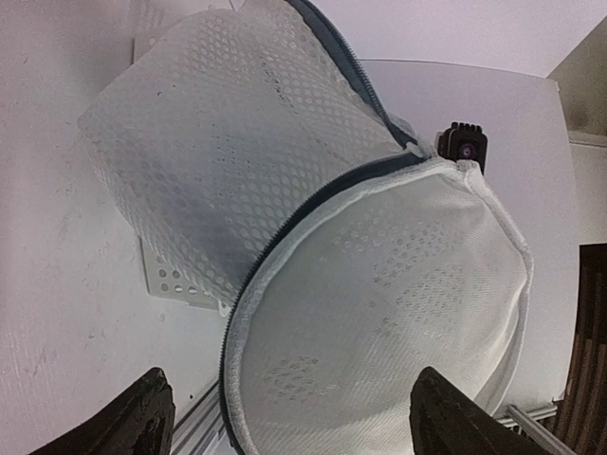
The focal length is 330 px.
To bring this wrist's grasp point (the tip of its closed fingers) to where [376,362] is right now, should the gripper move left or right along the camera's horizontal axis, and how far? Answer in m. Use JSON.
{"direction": "right", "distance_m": 0.028}

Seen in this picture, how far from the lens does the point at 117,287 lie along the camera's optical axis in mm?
249

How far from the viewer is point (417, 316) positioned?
0.106m

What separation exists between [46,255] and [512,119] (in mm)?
1051

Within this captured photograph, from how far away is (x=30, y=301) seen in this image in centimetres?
15.0

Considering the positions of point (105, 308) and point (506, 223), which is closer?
point (506, 223)

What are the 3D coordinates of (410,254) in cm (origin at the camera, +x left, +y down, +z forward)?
(-3.9, 1.1, 10.7)

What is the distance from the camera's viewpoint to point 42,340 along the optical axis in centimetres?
15.5

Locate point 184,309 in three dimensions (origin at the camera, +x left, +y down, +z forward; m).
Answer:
(0.140, 0.110, 0.383)

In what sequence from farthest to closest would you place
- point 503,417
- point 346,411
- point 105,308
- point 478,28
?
1. point 503,417
2. point 478,28
3. point 105,308
4. point 346,411

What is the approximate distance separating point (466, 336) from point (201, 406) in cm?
40.1

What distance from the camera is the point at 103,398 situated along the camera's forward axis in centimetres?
20.7

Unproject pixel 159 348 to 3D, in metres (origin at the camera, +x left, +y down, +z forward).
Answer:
(0.148, 0.137, 0.314)

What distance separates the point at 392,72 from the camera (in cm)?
82.6

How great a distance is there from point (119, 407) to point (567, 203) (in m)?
1.090

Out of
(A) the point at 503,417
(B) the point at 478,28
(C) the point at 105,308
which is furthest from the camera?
(A) the point at 503,417

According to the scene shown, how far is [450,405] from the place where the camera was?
0.069 m

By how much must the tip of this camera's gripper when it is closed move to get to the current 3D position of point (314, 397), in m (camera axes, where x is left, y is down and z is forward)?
(-0.007, 0.003, 0.000)

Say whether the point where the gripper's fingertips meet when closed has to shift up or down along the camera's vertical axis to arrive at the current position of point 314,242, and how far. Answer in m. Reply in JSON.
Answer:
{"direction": "up", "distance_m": 0.047}

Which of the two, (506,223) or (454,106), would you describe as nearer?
(506,223)

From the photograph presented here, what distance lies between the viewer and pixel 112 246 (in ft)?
0.803

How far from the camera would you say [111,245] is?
24.3 centimetres

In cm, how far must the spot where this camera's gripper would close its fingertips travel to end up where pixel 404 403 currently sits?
4.4

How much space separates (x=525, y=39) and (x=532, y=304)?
0.736 m

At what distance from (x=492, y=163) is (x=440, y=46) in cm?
35.3

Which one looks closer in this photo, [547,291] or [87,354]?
[87,354]

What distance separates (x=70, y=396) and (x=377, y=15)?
2.797 feet
